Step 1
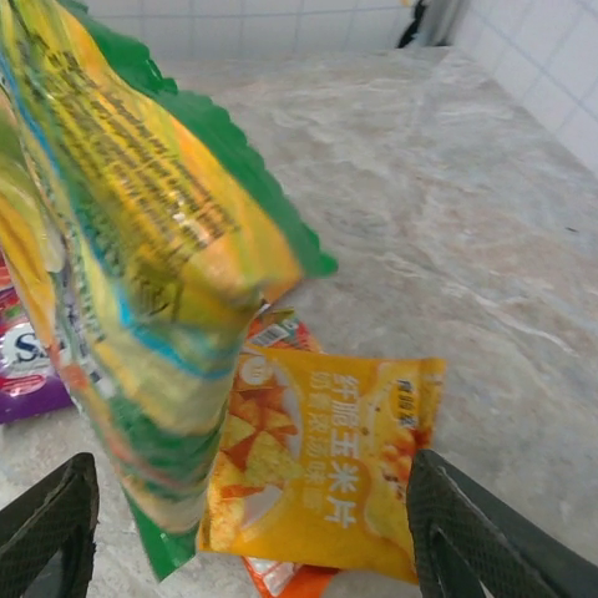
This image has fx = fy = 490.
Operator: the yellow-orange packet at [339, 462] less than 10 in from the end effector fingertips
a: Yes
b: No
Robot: a: Yes
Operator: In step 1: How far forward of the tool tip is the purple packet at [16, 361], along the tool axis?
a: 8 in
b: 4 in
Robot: a: 8 in
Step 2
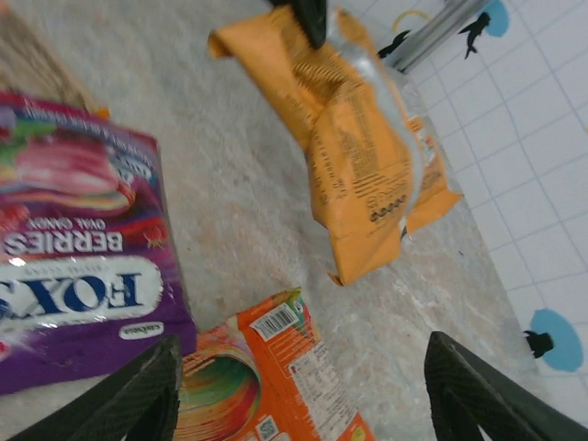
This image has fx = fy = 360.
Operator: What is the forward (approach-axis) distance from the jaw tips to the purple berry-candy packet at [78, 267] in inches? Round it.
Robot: 3 in
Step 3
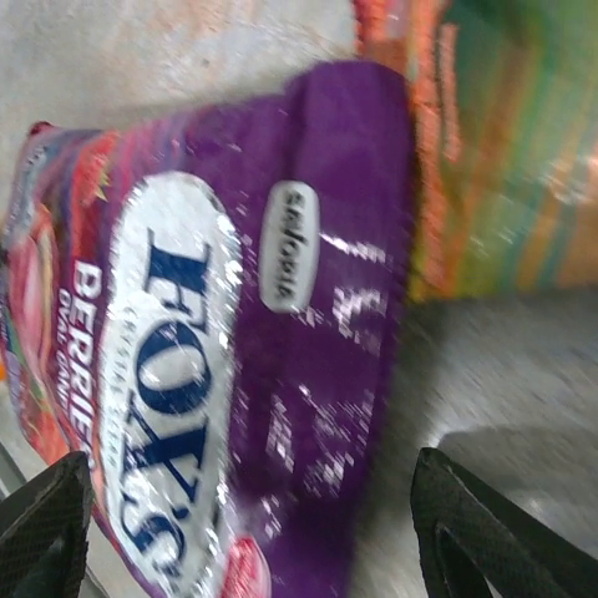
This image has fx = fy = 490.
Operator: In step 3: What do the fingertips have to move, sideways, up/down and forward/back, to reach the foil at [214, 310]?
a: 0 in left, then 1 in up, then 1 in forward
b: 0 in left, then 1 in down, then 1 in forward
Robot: a: 0 in left, then 1 in up, then 1 in forward
